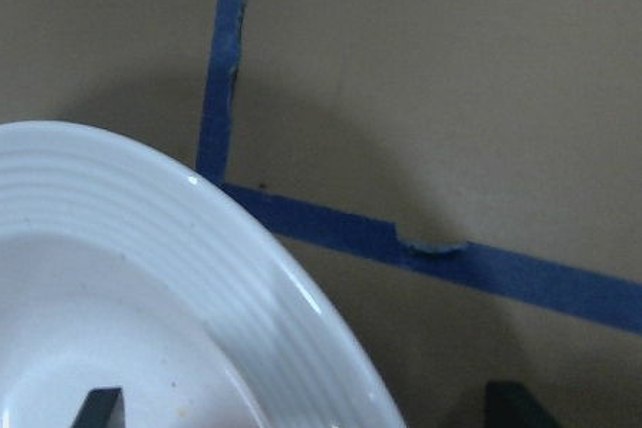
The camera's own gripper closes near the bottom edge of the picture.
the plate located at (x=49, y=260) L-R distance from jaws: left by 6.8 cm
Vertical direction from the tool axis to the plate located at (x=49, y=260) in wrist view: up
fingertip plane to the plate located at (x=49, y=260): 2.8 cm
